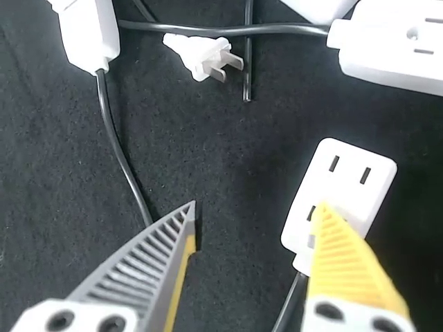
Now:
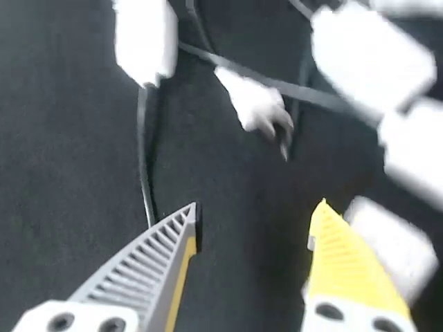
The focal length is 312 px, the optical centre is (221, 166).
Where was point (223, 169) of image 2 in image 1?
[191, 133]
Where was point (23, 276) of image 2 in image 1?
[48, 281]
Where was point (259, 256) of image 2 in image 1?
[245, 207]
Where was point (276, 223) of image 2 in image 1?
[253, 171]
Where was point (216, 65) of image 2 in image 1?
[161, 33]
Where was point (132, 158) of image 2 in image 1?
[108, 148]
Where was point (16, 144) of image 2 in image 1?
[8, 166]
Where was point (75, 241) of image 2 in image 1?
[82, 238]
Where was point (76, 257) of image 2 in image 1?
[86, 252]
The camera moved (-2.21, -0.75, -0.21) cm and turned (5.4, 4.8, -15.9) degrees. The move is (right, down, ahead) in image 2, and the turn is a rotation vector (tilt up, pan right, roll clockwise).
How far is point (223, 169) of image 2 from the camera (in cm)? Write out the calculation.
In image 1: (191, 133)
Lens distortion: small
Corrected for the turn = (191, 133) rotated by (-5.4, -4.8, 15.9) degrees = (171, 151)
Parallax in x = 171 - 223 = -52 px
Pixels from centre = 171 - 221 = -50 px
Depth = (focal length × move right - pixels from centre × move ahead) / parallax = (312 × (-2.21) - (-50) × (-0.21)) / (-52) = (-689.52 - 10.5) / (-52) = -700.02 / (-52) = 13.5 cm
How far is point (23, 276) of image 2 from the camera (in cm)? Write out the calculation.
In image 1: (48, 281)
Lens distortion: small
Corrected for the turn = (48, 281) rotated by (-5.4, -4.8, 15.9) degrees = (-27, 262)
Parallax in x = -27 - 23 = -50 px
Pixels from centre = -27 - 221 = -248 px
Depth = (focal length × move right - pixels from centre × move ahead) / parallax = (312 × (-2.21) - (-248) × (-0.21)) / (-50) = (-689.52 - 52.08) / (-50) = -741.6 / (-50) = 14.8 cm
